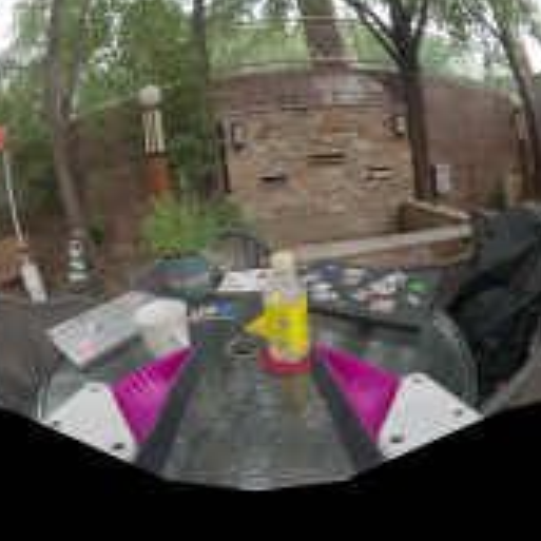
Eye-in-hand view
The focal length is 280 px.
**Question:** If I'm looking through this camera, how far away is point column 93, row 162? Reply in plain English.
**Answer:** The depth of point column 93, row 162 is 2.53 m.

**Question:** Point column 450, row 156 vs point column 156, row 26: how much deeper into the scene is the first? Reply in plain English.
**Answer:** Point column 450, row 156 is farther from the camera than point column 156, row 26 by 1.24 m.

**Question:** Which sits further from the lens, point column 128, row 124 or point column 412, row 90? Reply in plain English.
**Answer:** Out of point column 412, row 90 and point column 128, row 124, the one further from the camera is point column 412, row 90.

**Question:** I want to know how far the brick wall at column 314, row 156 is from the camera. Reply in plain English.
**Answer:** The brick wall at column 314, row 156 lies at roughly 3.34 m from the camera.

**Question:** If you measured straight from point column 412, row 90 to the brick wall at column 314, row 156 with a ruler, what would you get? Reply in plain English.
**Answer:** In the real scene, point column 412, row 90 and the brick wall at column 314, row 156 are separated by 1.82 m, point to point.

**Question:** Point column 469, row 90 — depth? Reply in plain English.
**Answer:** The distance between the camera and point column 469, row 90 comes out to 2.82 m.

**Question:** Checking: how far is point column 469, row 90 from point column 93, row 162? Reply in plain English.
**Answer:** Point column 93, row 162 lies at a distance from point column 469, row 90 of about 5.66 m.

**Question:** Estimate how far from the lens point column 378, row 185 is. Reply in plain English.
**Answer:** The z-distance from the camera to point column 378, row 185 is 3.49 m.

